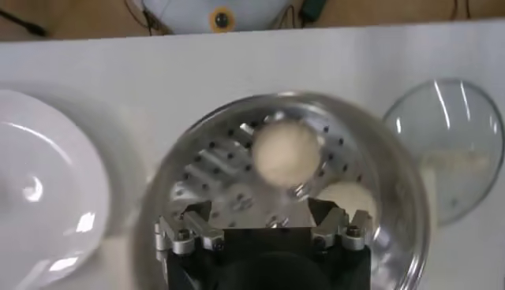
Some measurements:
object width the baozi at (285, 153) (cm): 7.3
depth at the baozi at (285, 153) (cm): 25.9
